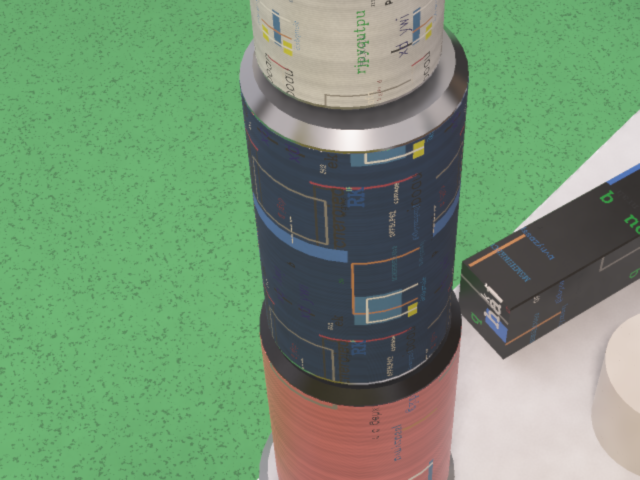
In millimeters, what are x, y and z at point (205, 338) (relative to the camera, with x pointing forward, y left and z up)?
(1501, 142, -122)

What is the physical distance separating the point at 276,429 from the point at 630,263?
0.229 m

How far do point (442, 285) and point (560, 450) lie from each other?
0.201 meters

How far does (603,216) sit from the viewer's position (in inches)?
23.64

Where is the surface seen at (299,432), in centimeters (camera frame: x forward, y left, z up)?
(44.7, 0.8, -7.1)

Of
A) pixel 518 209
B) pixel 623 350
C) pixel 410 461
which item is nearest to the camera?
pixel 410 461

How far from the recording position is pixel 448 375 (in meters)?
0.433

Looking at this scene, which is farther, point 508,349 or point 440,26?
point 508,349

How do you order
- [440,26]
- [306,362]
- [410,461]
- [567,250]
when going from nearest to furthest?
[440,26] < [306,362] < [410,461] < [567,250]

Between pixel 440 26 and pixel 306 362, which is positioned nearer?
pixel 440 26

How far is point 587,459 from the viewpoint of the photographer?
0.560 metres

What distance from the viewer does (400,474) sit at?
0.460 meters

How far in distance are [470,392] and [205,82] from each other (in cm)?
128.1

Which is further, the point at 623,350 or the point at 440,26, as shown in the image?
the point at 623,350

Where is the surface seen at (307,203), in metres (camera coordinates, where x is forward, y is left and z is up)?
(0.347, 0.004, 0.010)

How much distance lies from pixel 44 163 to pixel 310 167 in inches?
56.23

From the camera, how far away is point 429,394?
42.8 cm

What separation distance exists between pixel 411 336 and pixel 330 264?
5.1cm

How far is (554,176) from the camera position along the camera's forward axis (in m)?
1.656

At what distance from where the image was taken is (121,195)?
1.662 m

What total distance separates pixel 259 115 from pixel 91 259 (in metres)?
1.287

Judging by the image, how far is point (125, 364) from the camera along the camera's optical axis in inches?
58.27

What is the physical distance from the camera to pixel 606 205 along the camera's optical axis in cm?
60.5
